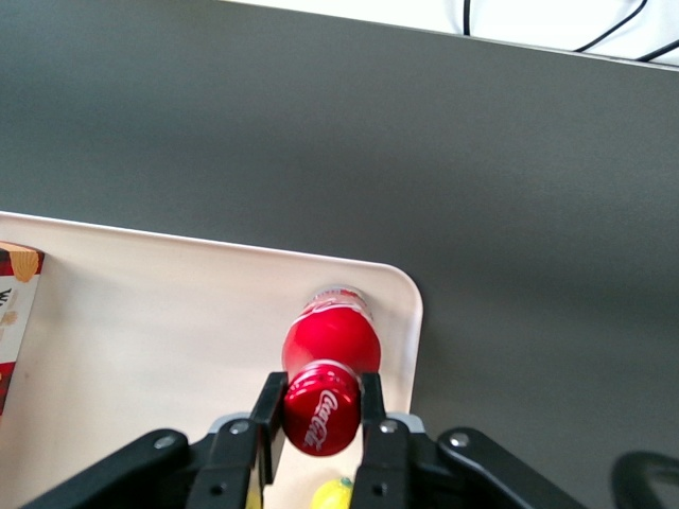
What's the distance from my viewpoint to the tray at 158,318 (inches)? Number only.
12.9

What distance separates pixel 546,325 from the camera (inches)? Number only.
12.5

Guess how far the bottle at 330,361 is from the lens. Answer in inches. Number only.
5.8

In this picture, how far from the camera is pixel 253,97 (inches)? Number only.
13.1

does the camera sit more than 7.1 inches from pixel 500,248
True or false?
True.

